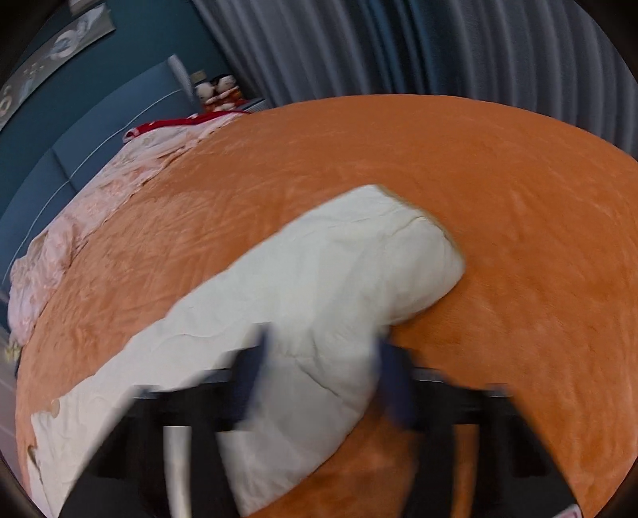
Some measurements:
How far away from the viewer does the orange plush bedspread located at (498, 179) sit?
18.1 centimeters
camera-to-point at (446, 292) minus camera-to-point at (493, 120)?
-14.0 centimeters
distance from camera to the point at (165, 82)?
97.4 centimeters
